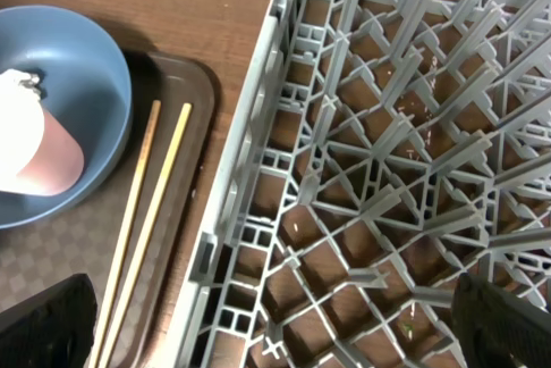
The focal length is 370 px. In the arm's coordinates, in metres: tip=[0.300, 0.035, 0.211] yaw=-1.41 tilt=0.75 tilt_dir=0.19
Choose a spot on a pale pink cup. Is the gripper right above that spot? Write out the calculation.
Pale pink cup: pixel (6, 149)
Where the gripper would land: (274, 297)
Offset right in the image ~ -0.180 m
Offset up in the image ~ 0.093 m
Image right, in the arm's axes = (cos(yaw), sin(yaw)) = (cos(-1.41), sin(-1.41)) = (0.160, -0.987)
Image up, in the arm's axes = (-sin(yaw), cos(yaw)) = (0.987, 0.160)
Move = offset right * image right + offset up * image up = -0.180 * (0.160, -0.987) + 0.093 * (0.987, 0.160) = (0.063, 0.193) m
Target = tip + move = (0.300, 0.035) + (0.063, 0.193) = (0.363, 0.228) m
Length of the move = sqrt(0.063**2 + 0.193**2) = 0.203 m
Lined up (within 0.02 m)? 0.203 >= 0.02, so no
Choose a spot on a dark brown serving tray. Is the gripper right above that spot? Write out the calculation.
Dark brown serving tray: pixel (47, 250)
Where the gripper would land: (274, 297)
Offset right in the image ~ -0.196 m
Offset up in the image ~ 0.035 m
Image right, in the arm's axes = (cos(yaw), sin(yaw)) = (cos(-1.41), sin(-1.41)) = (0.160, -0.987)
Image up, in the arm's axes = (-sin(yaw), cos(yaw)) = (0.987, 0.160)
Move = offset right * image right + offset up * image up = -0.196 * (0.160, -0.987) + 0.035 * (0.987, 0.160) = (0.003, 0.199) m
Target = tip + move = (0.300, 0.035) + (0.003, 0.199) = (0.303, 0.234) m
Length of the move = sqrt(0.003**2 + 0.199**2) = 0.199 m
Lined up (within 0.02 m)? 0.199 >= 0.02, so no
